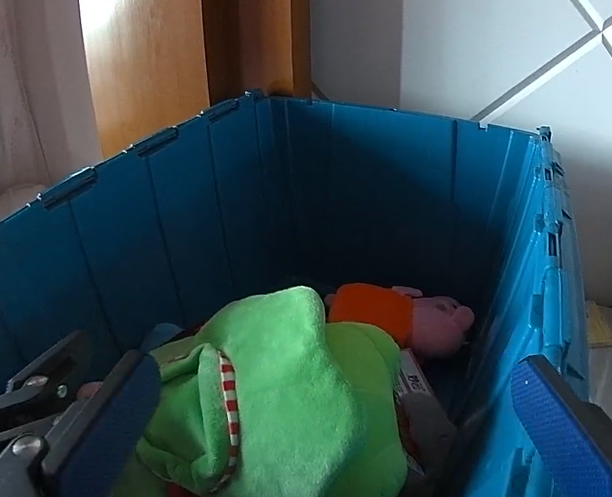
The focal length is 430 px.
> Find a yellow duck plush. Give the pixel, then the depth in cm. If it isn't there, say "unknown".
unknown
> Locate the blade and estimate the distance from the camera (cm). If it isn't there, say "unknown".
unknown
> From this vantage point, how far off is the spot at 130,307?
Looks like 41.4 centimetres.
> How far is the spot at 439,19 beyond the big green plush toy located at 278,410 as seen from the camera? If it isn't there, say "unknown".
Around 30.7 centimetres deeper.
